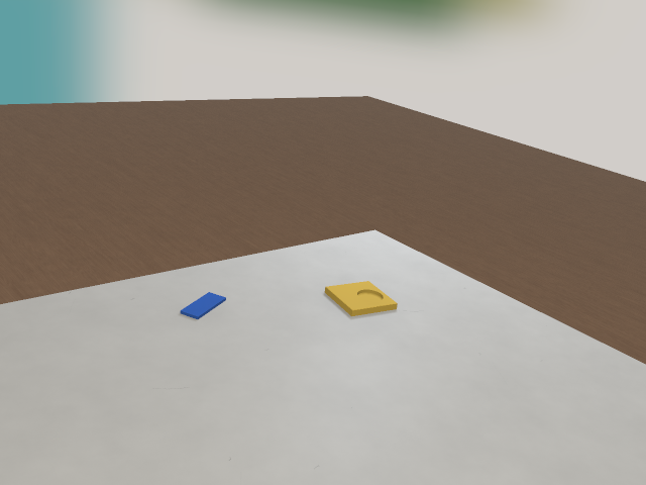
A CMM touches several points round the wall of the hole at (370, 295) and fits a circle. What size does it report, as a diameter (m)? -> 0.035 meters
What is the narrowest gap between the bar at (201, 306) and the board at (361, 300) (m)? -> 0.136 meters
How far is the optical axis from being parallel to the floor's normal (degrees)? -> 68 degrees
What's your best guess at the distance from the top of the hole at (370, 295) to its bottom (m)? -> 0.004 meters
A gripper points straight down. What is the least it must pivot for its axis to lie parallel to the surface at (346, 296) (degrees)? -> 89 degrees
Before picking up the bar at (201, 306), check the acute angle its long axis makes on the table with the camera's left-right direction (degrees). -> 66 degrees
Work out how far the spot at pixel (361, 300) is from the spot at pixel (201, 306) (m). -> 0.206 meters
